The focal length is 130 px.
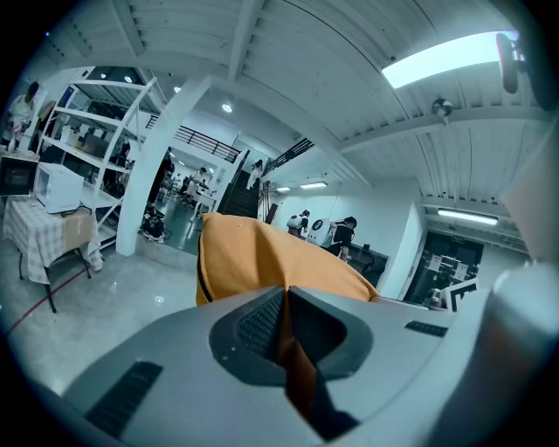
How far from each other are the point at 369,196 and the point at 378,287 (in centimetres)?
187.4

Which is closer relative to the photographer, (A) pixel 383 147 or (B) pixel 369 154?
(A) pixel 383 147

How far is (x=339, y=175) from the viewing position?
10.506 feet

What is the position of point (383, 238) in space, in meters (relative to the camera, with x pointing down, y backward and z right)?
(0.280, -2.066, 1.839)

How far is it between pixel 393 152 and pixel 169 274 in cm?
369.0

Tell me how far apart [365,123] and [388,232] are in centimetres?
185.2

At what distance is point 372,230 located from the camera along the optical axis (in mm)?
2299

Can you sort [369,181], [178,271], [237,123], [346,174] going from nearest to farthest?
[178,271] < [369,181] < [346,174] < [237,123]

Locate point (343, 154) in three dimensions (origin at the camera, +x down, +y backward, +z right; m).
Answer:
(-1.228, -2.079, 1.094)

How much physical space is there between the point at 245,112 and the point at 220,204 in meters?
5.154

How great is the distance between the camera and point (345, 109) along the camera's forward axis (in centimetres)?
135.3

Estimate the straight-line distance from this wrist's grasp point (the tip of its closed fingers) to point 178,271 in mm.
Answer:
2037

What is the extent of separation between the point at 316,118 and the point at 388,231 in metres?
2.304

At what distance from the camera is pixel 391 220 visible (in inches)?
79.59

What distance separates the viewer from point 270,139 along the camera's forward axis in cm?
606.2

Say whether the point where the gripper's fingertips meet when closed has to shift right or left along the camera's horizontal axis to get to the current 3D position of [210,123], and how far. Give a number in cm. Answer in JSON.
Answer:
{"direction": "left", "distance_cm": 378.1}

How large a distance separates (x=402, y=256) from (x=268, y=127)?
722.4 centimetres

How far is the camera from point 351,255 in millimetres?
2453

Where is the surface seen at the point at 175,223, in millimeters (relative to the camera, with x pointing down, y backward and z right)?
(-9, -2220, -2126)

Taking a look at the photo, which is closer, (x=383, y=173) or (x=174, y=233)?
(x=174, y=233)

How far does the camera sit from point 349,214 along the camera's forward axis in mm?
2895

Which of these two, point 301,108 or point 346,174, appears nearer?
point 301,108

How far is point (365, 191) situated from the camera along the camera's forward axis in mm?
2694

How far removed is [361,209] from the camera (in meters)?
2.679

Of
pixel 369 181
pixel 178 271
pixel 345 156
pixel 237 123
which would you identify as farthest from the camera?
pixel 237 123

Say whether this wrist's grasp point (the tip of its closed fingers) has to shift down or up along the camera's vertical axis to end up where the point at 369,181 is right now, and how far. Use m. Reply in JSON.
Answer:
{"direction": "up", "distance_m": 0.969}

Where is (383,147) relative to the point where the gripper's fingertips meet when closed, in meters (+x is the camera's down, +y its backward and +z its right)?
(-1.278, -1.519, 1.599)
